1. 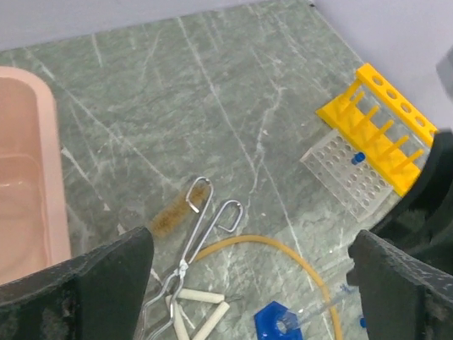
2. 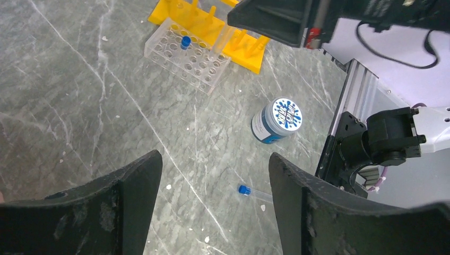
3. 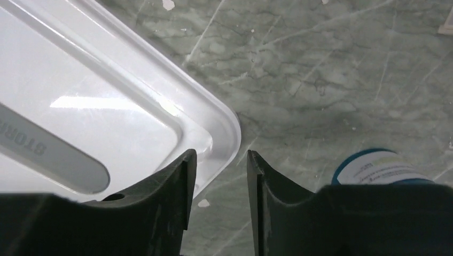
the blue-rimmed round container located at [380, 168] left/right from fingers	11.3 cm to the right
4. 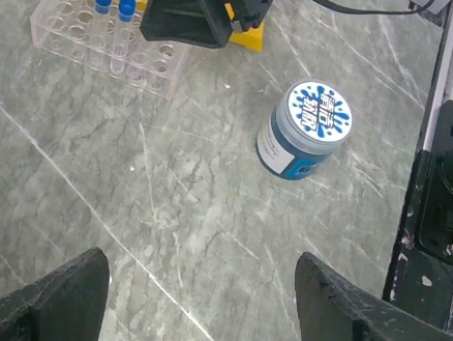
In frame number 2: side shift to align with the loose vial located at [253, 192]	5.5 cm to the right
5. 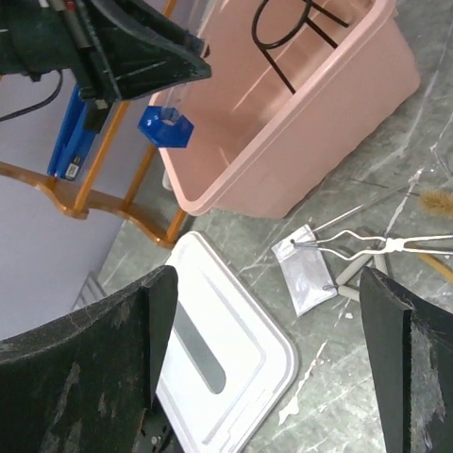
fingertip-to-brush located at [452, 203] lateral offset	17.0 cm to the right
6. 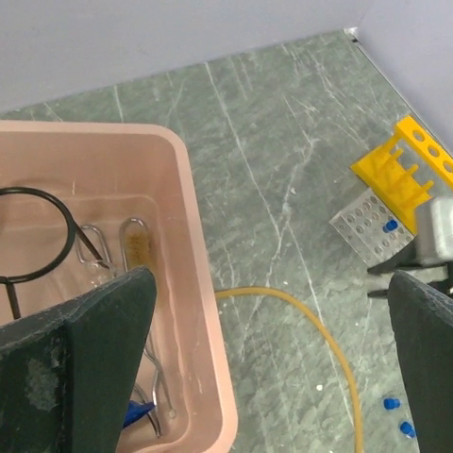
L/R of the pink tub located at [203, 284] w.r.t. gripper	Left
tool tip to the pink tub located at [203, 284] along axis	9.2 cm
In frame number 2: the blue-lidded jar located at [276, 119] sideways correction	8.7 cm to the right
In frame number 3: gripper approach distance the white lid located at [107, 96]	4.2 cm
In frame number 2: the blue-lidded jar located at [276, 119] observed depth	36.5 cm
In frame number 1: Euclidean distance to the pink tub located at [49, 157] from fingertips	19.8 cm
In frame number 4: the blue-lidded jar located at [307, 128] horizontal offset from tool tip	7.6 cm to the right
